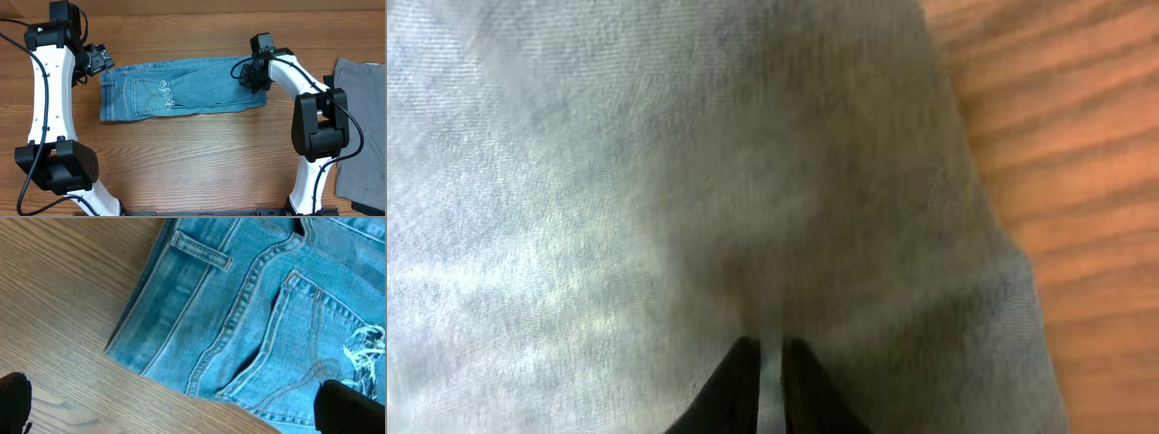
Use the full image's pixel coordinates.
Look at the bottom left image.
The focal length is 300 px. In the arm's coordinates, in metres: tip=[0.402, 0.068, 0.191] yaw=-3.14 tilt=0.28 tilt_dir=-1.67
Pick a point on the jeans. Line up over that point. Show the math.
Jeans: at (268, 283)
Where the gripper would land: (168, 282)
Error right in the image ~ 0.094 m
Error up in the image ~ -0.001 m
Image right, in the arm's axes = (cos(yaw), sin(yaw)) = (cos(-3.14), sin(-3.14)) = (-1.000, -0.002)
Image up, in the arm's axes = (-sin(yaw), cos(yaw)) = (0.002, -1.000)
Move = error right * image right + error up * image up = 0.094 * (-1.000, -0.002) + (-0.001) * (0.002, -1.000) = (-0.094, 0.001) m
Target = tip + move = (0.402, 0.068) + (-0.094, 0.001) = (0.308, 0.069) m
Length of the move = sqrt((-0.094)**2 + 0.001**2) = 0.094 m
Lined up before the move (within 0.02 m)? 0.094 >= 0.02, so no
